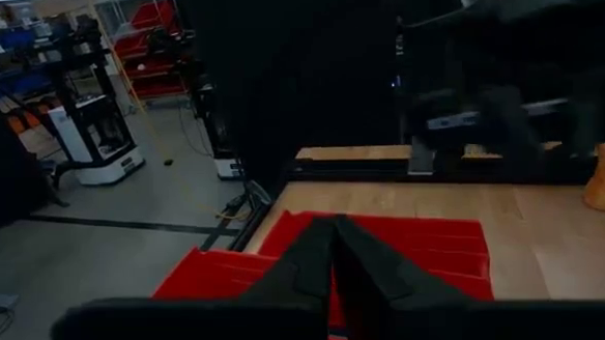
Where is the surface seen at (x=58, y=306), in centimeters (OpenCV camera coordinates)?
(-149.6, 83.5, 202.1)

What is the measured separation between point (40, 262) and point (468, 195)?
9.806 ft

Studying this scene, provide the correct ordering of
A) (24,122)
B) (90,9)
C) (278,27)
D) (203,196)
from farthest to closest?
1. (90,9)
2. (24,122)
3. (203,196)
4. (278,27)

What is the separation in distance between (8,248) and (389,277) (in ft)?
12.12

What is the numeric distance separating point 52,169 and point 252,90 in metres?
3.17

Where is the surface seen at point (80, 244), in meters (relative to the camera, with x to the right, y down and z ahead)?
(-1.753, 0.584, 2.604)

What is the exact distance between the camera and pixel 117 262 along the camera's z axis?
229.8 cm

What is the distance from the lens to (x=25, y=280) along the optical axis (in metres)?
2.31

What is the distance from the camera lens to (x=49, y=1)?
4118 millimetres

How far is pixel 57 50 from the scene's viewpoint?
2834mm

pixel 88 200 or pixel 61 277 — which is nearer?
pixel 61 277

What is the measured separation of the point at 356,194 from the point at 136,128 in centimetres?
468.9

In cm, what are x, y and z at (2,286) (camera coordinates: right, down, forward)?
(-209.8, 81.5, 230.2)

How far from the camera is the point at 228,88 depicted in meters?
1.52

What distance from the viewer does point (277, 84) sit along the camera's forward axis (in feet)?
4.67

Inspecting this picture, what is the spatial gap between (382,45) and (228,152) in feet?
6.48

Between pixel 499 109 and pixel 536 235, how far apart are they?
390 mm

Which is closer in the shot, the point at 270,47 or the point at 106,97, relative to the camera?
the point at 270,47

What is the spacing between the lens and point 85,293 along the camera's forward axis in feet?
6.83

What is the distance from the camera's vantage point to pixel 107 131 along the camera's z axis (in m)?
3.54

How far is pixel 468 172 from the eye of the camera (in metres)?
0.71

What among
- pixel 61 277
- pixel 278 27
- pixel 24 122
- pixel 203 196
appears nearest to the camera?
pixel 278 27

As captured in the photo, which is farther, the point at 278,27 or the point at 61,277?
the point at 61,277
